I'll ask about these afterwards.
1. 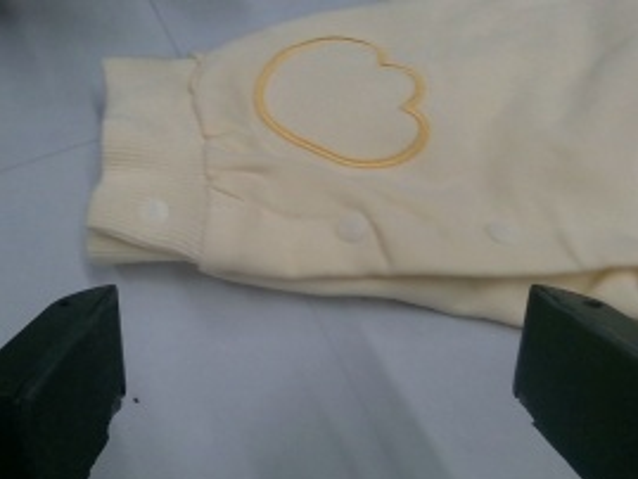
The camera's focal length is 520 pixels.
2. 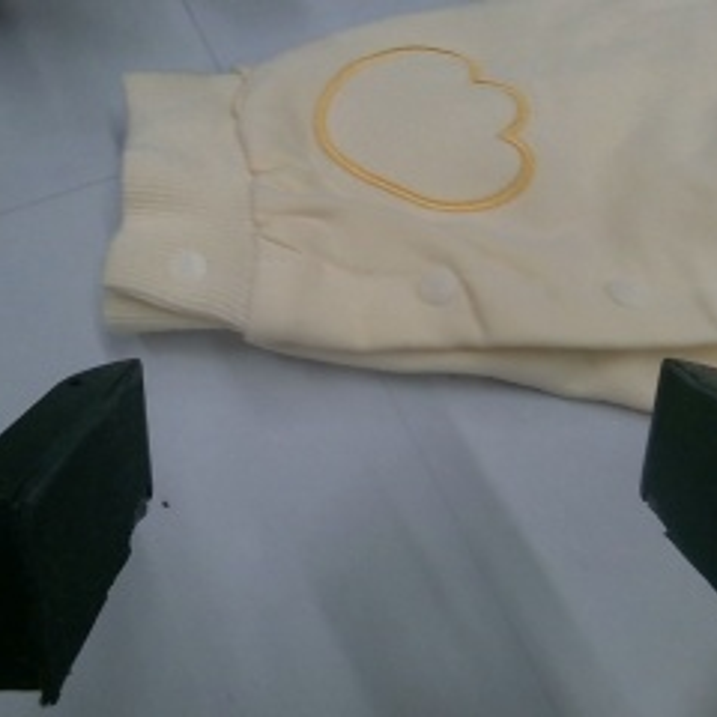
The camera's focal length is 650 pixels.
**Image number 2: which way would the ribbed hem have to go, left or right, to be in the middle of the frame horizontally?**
right

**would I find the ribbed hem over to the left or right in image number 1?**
left

